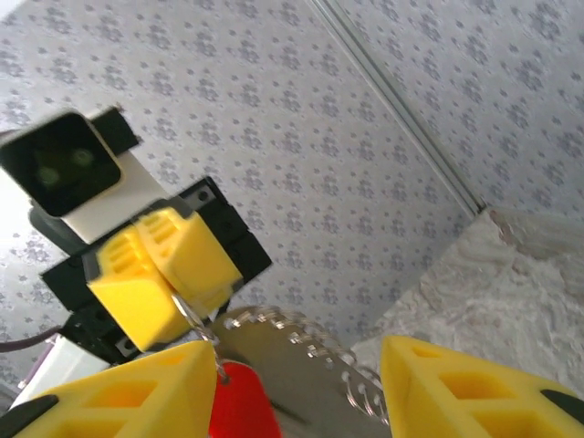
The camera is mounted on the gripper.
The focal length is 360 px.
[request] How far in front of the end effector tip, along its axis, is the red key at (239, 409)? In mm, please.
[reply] 12 mm
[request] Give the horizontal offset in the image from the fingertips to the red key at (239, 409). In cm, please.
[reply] Left by 1.9 cm
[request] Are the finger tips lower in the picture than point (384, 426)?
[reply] No
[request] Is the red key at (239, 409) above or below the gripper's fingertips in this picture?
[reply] Below
